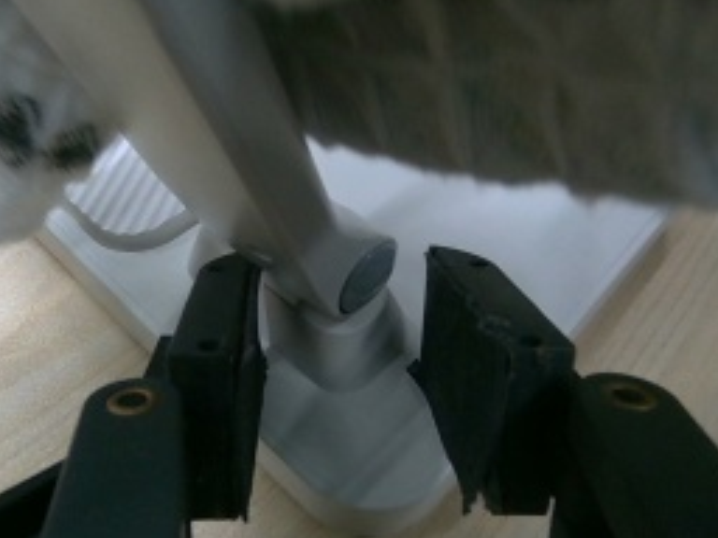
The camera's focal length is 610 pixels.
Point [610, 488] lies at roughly 0.06 m from the camera.
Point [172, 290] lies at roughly 0.12 m from the camera.
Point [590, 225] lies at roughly 0.14 m from the camera.
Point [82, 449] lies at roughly 0.06 m from the camera.
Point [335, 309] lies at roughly 0.08 m from the camera.
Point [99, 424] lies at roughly 0.06 m from the camera.
